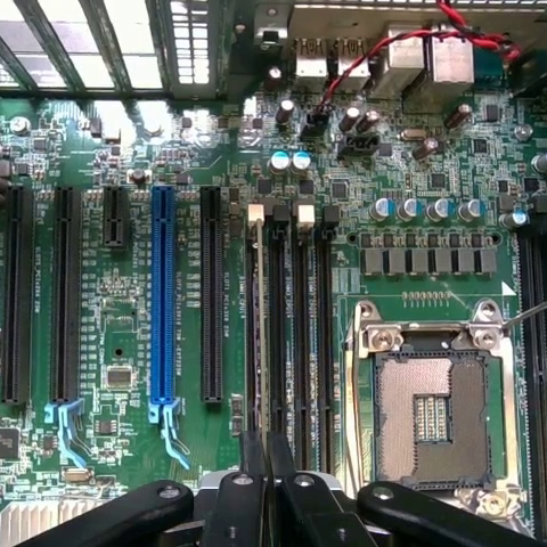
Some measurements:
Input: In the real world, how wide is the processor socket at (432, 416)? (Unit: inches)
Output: approx. 1.9 inches
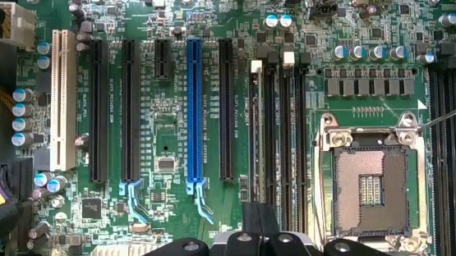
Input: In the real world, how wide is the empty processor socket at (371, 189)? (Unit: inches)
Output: approx. 1.9 inches
